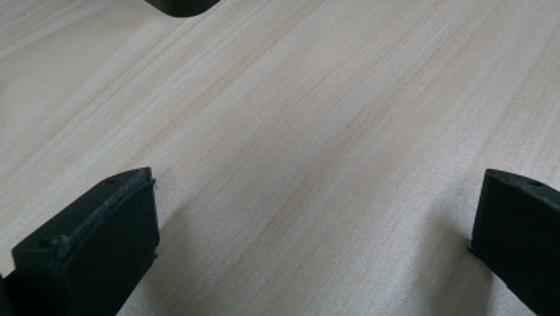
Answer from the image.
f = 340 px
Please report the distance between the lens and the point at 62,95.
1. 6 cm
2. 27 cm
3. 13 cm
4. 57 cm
3
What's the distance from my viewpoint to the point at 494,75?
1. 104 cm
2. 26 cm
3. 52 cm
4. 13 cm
4
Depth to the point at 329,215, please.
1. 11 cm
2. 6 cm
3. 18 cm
1
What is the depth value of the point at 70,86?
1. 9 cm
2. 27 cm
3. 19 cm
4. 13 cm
4
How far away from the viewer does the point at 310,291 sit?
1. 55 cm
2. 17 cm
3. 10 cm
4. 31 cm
3
